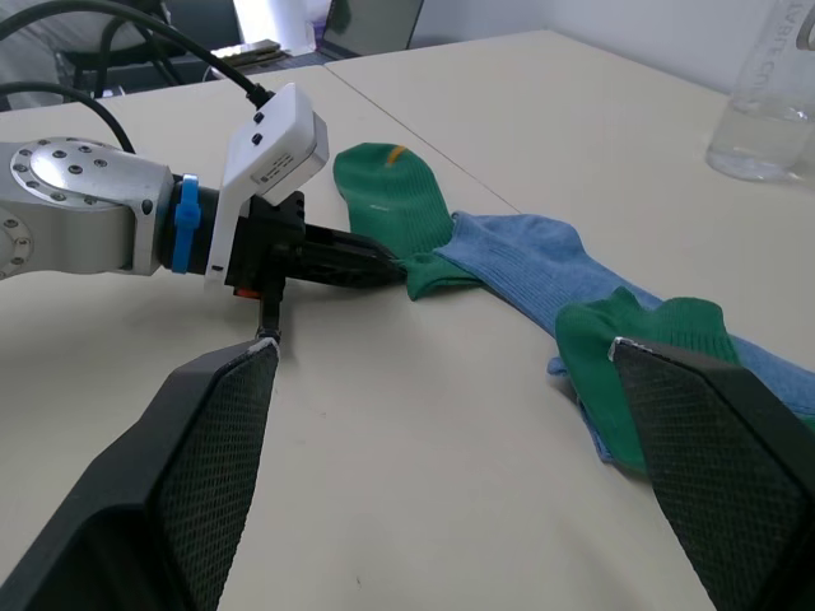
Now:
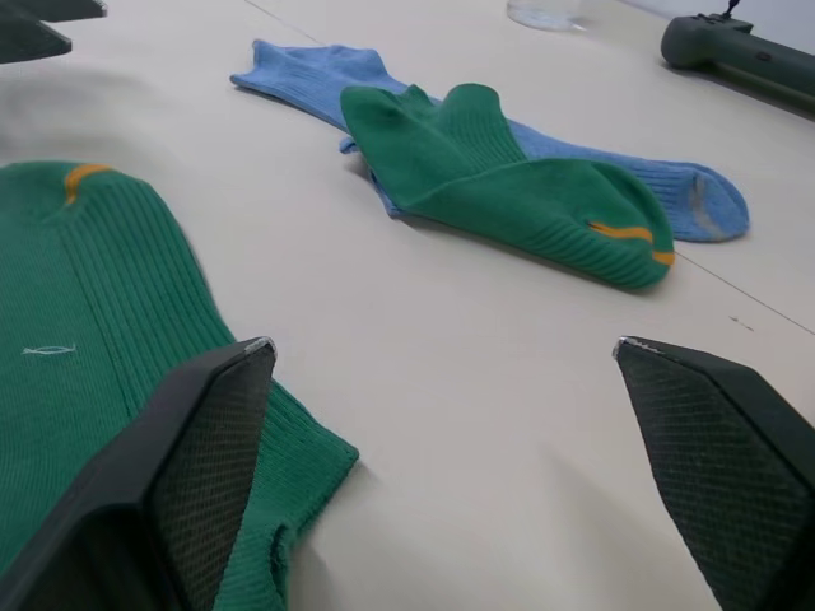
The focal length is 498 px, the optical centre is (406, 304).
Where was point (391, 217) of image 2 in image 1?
[603, 461]
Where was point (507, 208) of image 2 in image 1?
hidden
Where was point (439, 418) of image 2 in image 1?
out of view
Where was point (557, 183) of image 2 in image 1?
hidden
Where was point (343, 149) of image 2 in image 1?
[551, 371]
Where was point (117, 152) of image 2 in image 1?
[332, 346]
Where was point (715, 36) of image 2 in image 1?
out of view
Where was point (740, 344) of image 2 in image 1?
out of view
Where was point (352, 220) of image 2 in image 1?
[559, 462]
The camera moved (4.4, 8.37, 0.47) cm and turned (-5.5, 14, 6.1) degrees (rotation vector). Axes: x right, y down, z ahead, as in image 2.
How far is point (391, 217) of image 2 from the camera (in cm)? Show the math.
In image 1: (603, 461)
Lens distortion: small
Without the rotation = (603, 461) rotated by (5.5, -14, -6.1) degrees = (481, 388)
Parallax in y = 388 − 217 = 171 px
Pixels from centre = 388 − 304 = 84 px
Depth = (focal length × move down − pixels from centre × move ahead) / parallax = (498 × 8.37 − 84 × 0.47) / 171 = (4168.26 − 39.48) / 171 = 4128.78 / 171 = 24.1 cm
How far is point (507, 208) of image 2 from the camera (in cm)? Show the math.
In image 1: hidden, so can't triangulate
Depth ≈ 22.4 cm
